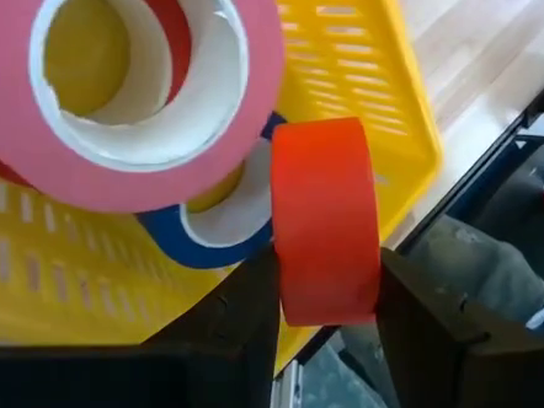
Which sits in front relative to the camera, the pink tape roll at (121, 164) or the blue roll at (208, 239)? The pink tape roll sits closer.
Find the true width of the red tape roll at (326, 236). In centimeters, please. Around 2.4 centimeters across.
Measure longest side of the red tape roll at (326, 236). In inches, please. Somewhere around 2.1 inches.
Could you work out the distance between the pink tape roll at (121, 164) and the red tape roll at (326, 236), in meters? The distance is about 0.048 meters.
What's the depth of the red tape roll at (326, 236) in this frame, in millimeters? Around 93 millimeters.
